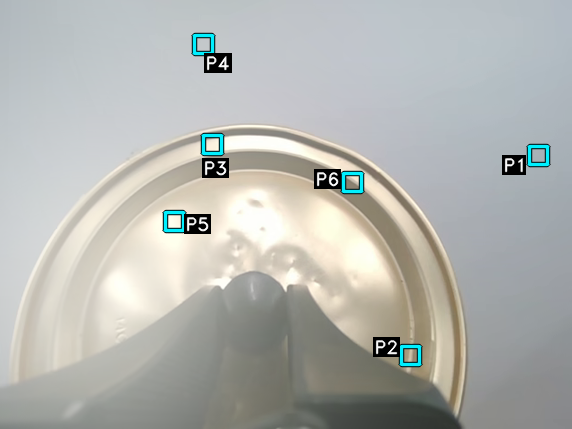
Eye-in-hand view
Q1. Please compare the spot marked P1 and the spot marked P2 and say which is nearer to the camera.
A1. spot marked P2

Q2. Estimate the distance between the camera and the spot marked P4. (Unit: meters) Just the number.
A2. 0.349

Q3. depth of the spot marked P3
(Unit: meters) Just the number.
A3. 0.153

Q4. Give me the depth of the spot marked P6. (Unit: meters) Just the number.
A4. 0.154

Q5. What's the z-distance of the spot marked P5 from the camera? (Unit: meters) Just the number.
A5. 0.149

